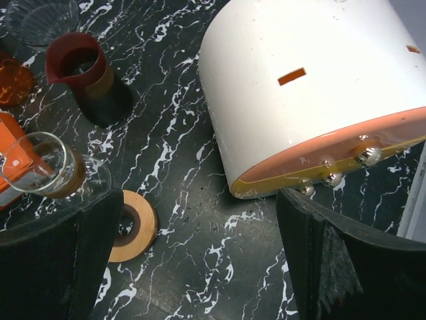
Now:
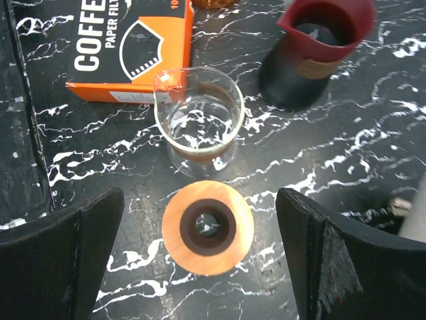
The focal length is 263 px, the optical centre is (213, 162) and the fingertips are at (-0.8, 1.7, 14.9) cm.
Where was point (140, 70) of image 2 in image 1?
out of view
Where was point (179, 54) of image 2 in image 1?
[14, 143]
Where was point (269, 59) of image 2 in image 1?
[80, 102]
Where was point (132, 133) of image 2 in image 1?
[32, 217]
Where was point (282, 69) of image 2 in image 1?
[89, 102]
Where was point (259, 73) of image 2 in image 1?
[84, 114]
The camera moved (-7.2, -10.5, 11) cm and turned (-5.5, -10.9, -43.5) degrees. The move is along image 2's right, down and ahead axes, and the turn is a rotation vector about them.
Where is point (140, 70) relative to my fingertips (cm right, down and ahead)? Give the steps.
Same point in image 1: out of view, so can't triangulate
Depth ≈ 29.8 cm
Right of the camera = (x - centre x) · depth / focal length = (140 - 213) · 29.8 / 263 = -8.3 cm
Down from the camera = (y - centre y) · depth / focal length = (70 - 162) · 29.8 / 263 = -10.4 cm
Offset = (right, down, depth) - fingertips = (-8.3, -10.4, 29.8) - (-0.8, 1.7, 14.9) = (-7.5, -12.1, 14.9) cm
Between the fingers? no
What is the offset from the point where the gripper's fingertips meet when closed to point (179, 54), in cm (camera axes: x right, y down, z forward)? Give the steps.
Same point in image 1: (14, 143)
Lens distortion: small, but the parallax is too slight for a reliable depth
Depth ≈ 30.1 cm
Right of the camera = (x - centre x) · depth / focal length = (179 - 213) · 30.1 / 263 = -3.9 cm
Down from the camera = (y - centre y) · depth / focal length = (54 - 162) · 30.1 / 263 = -12.4 cm
Offset = (right, down, depth) - fingertips = (-3.9, -12.4, 30.1) - (-0.8, 1.7, 14.9) = (-3.1, -14.1, 15.2) cm
Between the fingers? no
